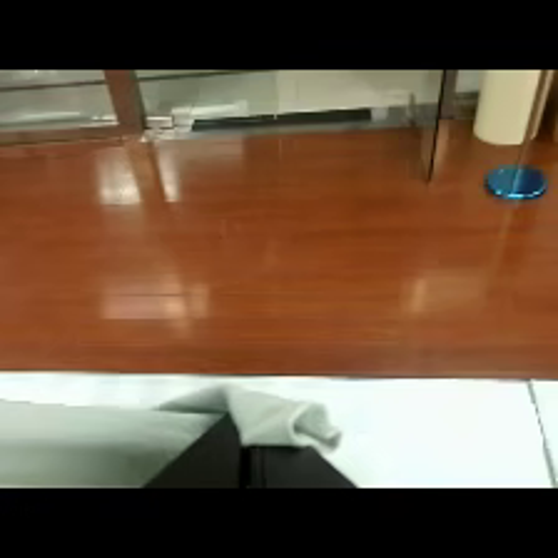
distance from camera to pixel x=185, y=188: 117 centimeters
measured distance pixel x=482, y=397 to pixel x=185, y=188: 71 centimeters
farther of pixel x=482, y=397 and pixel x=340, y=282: pixel x=340, y=282
